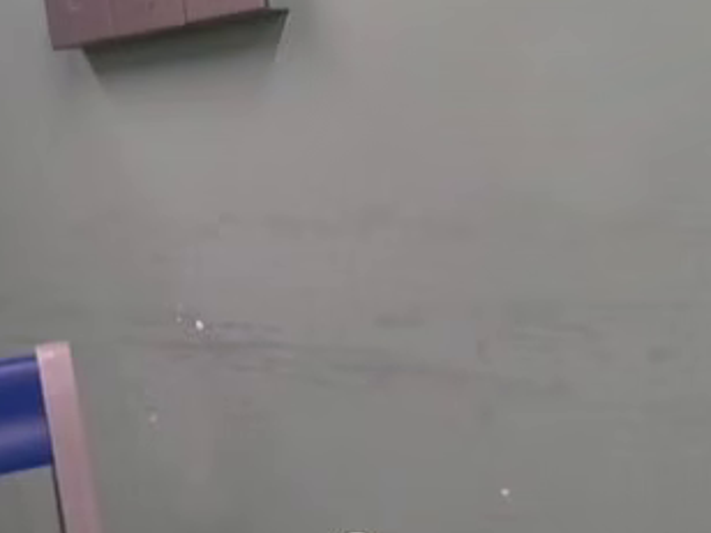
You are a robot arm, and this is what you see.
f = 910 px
From the viewpoint of this photo, the point at <647, 100> is 0.674 metres away.
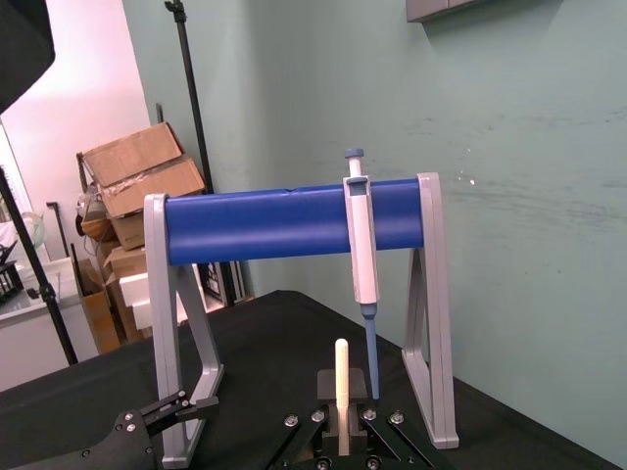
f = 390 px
From the viewpoint of this photo, the point at <506, 232> is 0.681 metres away.
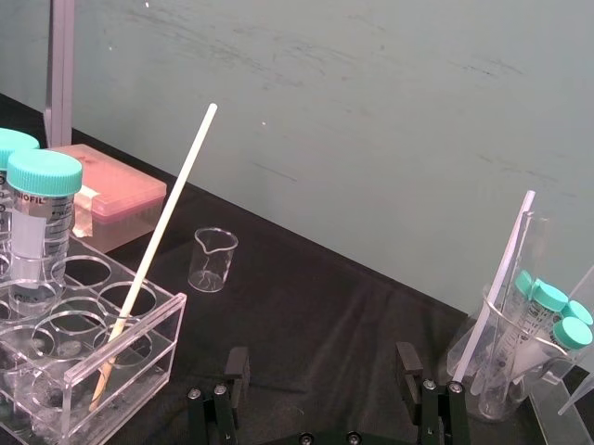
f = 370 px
From the viewpoint of this photo, the point at <229, 138> is 0.794 metres away.
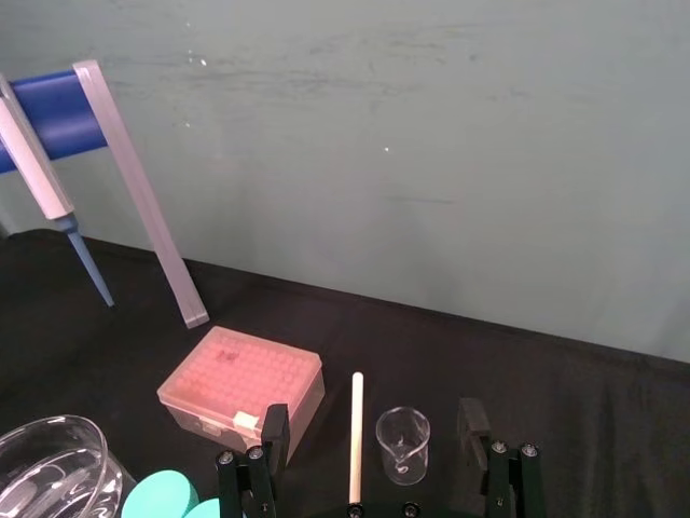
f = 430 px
From the viewpoint of this photo, the point at <321, 217> is 0.825 metres away.
